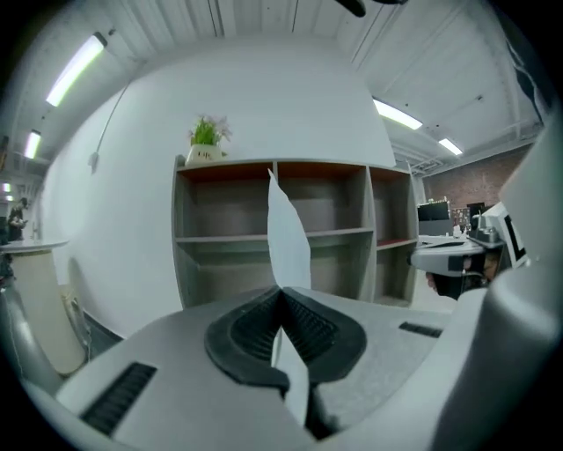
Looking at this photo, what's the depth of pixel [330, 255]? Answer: Around 493 millimetres.
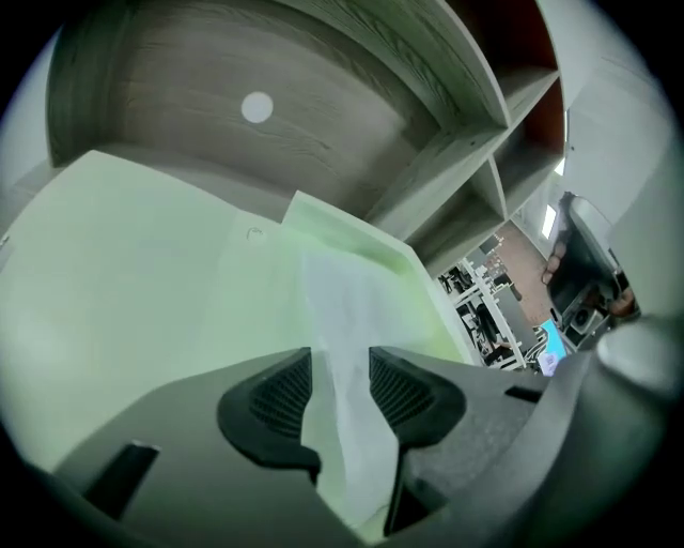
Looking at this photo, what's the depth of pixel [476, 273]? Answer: Around 1886 millimetres.
